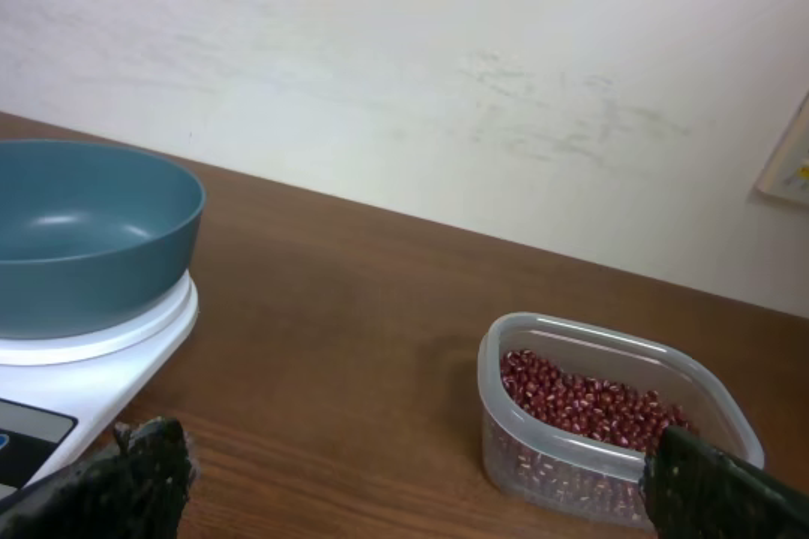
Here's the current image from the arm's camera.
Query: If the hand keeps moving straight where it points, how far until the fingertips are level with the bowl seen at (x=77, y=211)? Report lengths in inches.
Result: Around 10 in to go.
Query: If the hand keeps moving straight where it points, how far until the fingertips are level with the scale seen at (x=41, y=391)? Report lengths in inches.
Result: Around 5 in to go.
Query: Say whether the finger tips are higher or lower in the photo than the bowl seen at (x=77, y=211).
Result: In the photo, the finger tips appear lower than the bowl seen at (x=77, y=211).
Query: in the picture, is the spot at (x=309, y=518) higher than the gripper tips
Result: No.
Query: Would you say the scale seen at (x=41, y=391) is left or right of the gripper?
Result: Confirmed: left.
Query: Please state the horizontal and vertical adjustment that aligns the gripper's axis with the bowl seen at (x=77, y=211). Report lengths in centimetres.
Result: To center the bowl seen at (x=77, y=211) on the tool axis, the gripper moves 26 cm left and 4 cm down.
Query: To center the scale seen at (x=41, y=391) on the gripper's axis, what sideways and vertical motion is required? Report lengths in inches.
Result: The gripper should go 8 in left and 4 in down.
